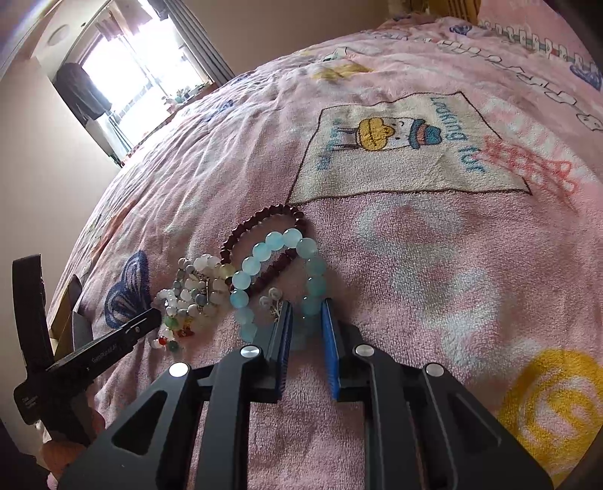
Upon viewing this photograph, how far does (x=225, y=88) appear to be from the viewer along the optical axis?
915mm

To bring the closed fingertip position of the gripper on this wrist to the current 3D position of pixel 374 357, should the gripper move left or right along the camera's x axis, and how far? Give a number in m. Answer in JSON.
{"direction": "right", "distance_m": 0.024}

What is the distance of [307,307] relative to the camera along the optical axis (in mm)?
121

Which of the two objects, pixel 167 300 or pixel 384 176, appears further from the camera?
pixel 167 300

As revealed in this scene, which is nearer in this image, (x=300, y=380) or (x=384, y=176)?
(x=300, y=380)

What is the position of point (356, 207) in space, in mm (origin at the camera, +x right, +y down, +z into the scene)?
(34, -27, 145)

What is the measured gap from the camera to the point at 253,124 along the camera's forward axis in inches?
12.37

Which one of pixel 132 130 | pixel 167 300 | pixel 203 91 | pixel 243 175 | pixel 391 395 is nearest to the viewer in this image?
pixel 391 395

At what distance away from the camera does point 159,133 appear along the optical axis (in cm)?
94.5

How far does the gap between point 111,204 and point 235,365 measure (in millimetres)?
791

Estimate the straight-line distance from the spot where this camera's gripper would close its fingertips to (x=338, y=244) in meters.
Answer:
0.04

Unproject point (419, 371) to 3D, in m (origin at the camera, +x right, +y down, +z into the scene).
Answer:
(0.042, 0.045, 0.068)

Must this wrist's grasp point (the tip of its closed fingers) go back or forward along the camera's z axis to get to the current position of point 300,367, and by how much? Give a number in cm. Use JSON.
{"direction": "back", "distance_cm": 1.9}

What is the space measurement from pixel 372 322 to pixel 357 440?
6.0 centimetres

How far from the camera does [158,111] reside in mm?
2022

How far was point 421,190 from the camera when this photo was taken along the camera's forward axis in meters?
0.13

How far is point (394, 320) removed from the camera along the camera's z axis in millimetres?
98

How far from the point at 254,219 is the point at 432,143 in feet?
0.52

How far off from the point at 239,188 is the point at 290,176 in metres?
0.05

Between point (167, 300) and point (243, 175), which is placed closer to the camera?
point (167, 300)

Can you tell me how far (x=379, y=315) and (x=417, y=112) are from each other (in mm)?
210

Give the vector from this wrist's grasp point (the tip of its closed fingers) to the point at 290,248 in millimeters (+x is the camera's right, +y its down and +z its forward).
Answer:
(-10, -37, 12)

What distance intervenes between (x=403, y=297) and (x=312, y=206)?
8.8cm

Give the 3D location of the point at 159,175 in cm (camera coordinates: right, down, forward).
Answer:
(-32.3, -16.2, 42.5)

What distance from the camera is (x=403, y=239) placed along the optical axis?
0.12 m

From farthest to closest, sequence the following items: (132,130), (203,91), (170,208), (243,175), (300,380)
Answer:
(132,130) > (203,91) > (170,208) > (243,175) > (300,380)

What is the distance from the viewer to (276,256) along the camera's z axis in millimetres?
148
